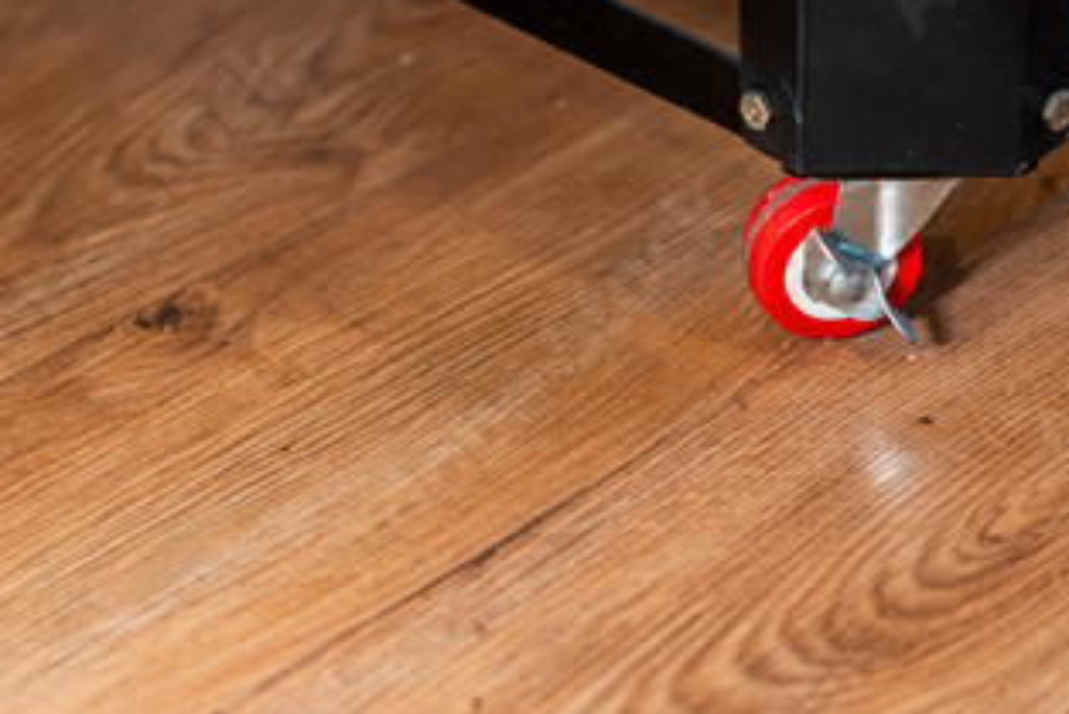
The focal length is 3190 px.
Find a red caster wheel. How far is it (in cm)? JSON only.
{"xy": [790, 264], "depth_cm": 92.6}
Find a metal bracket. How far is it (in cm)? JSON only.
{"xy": [889, 210], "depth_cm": 91.4}
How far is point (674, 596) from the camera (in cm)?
85.5
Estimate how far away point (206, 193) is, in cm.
104.7
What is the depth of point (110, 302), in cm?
99.1
